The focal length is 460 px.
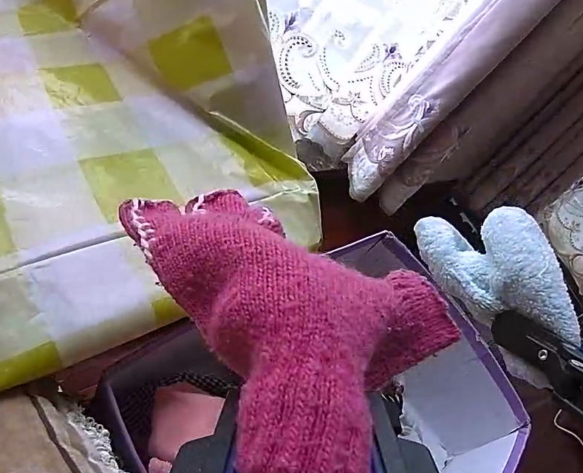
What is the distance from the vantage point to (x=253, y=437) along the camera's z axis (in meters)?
0.08

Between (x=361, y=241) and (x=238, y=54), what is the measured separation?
18.9 cm

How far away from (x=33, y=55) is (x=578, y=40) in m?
1.44

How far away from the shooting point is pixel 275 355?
0.328ft

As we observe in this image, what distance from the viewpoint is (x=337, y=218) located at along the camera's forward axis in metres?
1.39

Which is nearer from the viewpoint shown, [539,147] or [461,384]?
[461,384]

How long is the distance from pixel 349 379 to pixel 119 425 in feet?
0.54

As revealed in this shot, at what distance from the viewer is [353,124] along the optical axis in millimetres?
1307

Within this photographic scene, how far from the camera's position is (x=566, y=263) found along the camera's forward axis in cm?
174.3

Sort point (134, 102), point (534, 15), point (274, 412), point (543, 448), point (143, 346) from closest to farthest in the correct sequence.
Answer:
point (274, 412) → point (143, 346) → point (134, 102) → point (534, 15) → point (543, 448)

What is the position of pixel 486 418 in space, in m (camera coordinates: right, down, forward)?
(0.193, 0.176, 0.394)

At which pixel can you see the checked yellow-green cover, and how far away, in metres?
(73, 114), 0.288 metres

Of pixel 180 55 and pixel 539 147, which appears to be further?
pixel 539 147

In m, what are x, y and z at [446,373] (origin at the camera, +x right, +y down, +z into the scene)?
(0.155, 0.135, 0.420)

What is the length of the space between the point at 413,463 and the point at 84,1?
42.3cm

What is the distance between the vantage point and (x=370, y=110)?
4.174 ft

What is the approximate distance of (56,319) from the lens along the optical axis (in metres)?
0.20

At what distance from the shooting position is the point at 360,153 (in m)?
1.29
